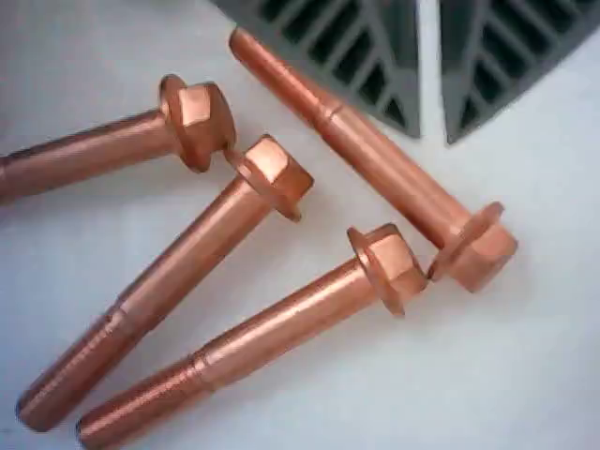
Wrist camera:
Operator: What is the true 3D distance from the point at 20,28 to the point at 473,300? In inches, please. Format: JSON
Robot: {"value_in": 8.8}
Operator: 10 in — is the point at 172,199 closer than that to the camera? Format: JSON
Robot: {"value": true}
Operator: Camera distance of the point at 473,300? In inches, please. Format: JSON
Robot: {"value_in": 7.9}
